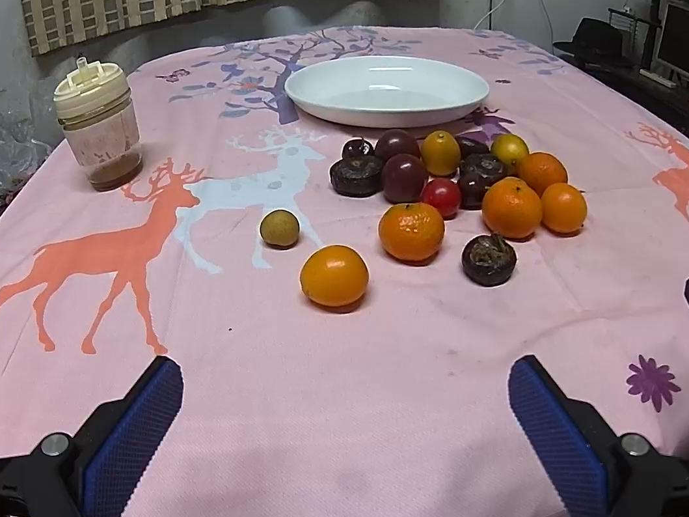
- What should the robot do to move the lidded jar @ (99, 125) to where the small tan fruit @ (280, 228) is? Give the distances along the camera's left/right, up/down and forward/back.
(a) left 19.1 centimetres, down 10.4 centimetres, back 4.7 centimetres (b) right 19.1 centimetres, up 10.4 centimetres, back 4.7 centimetres (c) left 19.1 centimetres, up 10.4 centimetres, back 4.7 centimetres (d) right 19.1 centimetres, down 10.4 centimetres, back 4.7 centimetres
- (d) right 19.1 centimetres, down 10.4 centimetres, back 4.7 centimetres
- Is the small tan fruit @ (280, 228) too wide for a parallel gripper with a 6 centimetres stroke?
(a) Yes (b) No
- (b) No
- When the small tan fruit @ (280, 228) is moved to the white plate @ (387, 118), does it go right or left in the photo?
(a) left (b) right
- (b) right
- To place the white plate @ (387, 118) at the small tan fruit @ (280, 228), would a person move it down or up in the picture?
(a) down (b) up
- (a) down
